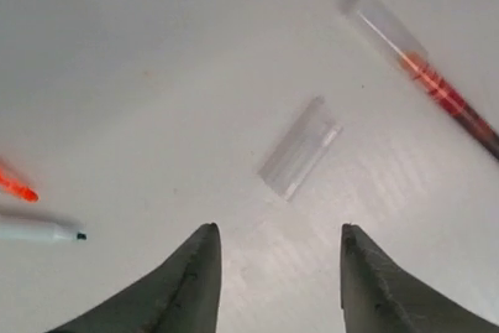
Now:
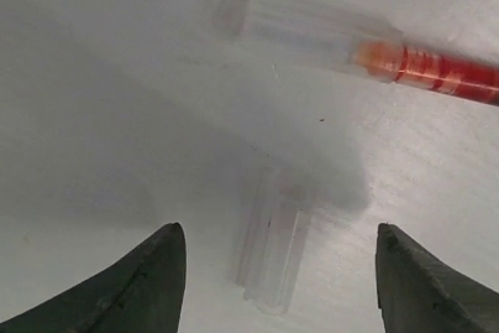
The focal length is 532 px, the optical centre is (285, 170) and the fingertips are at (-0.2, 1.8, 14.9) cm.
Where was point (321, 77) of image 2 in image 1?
[376, 57]
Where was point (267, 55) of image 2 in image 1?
[355, 31]
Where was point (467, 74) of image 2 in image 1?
[450, 94]
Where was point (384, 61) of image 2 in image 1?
[415, 64]
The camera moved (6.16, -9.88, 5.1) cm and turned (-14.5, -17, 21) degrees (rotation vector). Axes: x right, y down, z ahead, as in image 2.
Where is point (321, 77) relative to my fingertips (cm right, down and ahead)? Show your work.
In image 1: (376, 57)
Lens distortion: small
With the camera's turn undone = (376, 57) rotated by (14.5, 17, -21) degrees = (482, -176)
Disparity in y = -176 − 77 = -253 px
Pixels from centre = -176 − 170 = -346 px
Depth = (focal length × move down − pixels from centre × move ahead) ÷ disparity = (532 × (-9.88) − (-346) × 5.1) ÷ (-253) = (-5256.16 − (-1764.6)) ÷ (-253) = -3491.56 ÷ (-253) = 13.8 cm
Right of the camera = (x − centre x) × depth ÷ focal length = (321 − 285) × 13.8 ÷ 532 = 0.9 cm
Down from the camera = (y − centre y) × depth ÷ focal length = (77 − 170) × 13.8 ÷ 532 = -2.4 cm
From the fingertips = (right, down, depth) − fingertips = (0.9, -2.4, 13.8) − (-0.2, 1.8, 14.9) = (1.1, -4.2, -1.1) cm
Is that point where the fingertips would close? no
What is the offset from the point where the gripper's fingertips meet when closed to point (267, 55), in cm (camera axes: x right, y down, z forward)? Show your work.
In image 1: (355, 31)
Lens distortion: small
With the camera's turn undone = (355, 31) rotated by (14.5, 17, -21) degrees = (447, -195)
Disparity in y = -195 − 55 = -250 px
Pixels from centre = -195 − 170 = -365 px
Depth = (focal length × move down − pixels from centre × move ahead) ÷ disparity = (532 × (-9.88) − (-365) × 5.1) ÷ (-250) = (-5256.16 − (-1861.5)) ÷ (-250) = -3394.66 ÷ (-250) = 13.6 cm
Right of the camera = (x − centre x) × depth ÷ focal length = (267 − 285) × 13.6 ÷ 532 = -0.5 cm
Down from the camera = (y − centre y) × depth ÷ focal length = (55 − 170) × 13.6 ÷ 532 = -2.9 cm
From the fingertips = (right, down, depth) − fingertips = (-0.5, -2.9, 13.6) − (-0.2, 1.8, 14.9) = (-0.3, -4.7, -1.3) cm
Is that point where the fingertips would close? no
